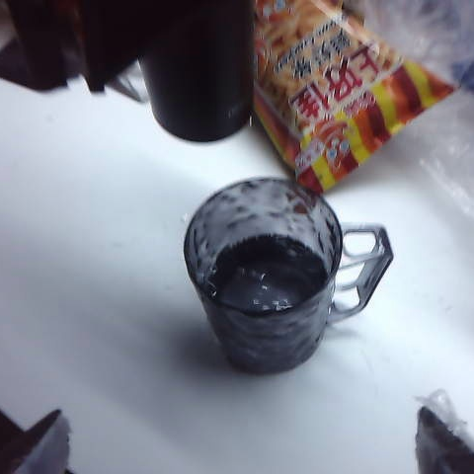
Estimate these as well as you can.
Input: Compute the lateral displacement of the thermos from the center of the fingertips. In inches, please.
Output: 1.4in to the left
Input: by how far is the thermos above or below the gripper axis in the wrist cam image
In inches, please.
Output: 1.4in up
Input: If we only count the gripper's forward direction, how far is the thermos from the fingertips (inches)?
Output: 6.5in
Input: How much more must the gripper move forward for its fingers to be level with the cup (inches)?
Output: 7.0in
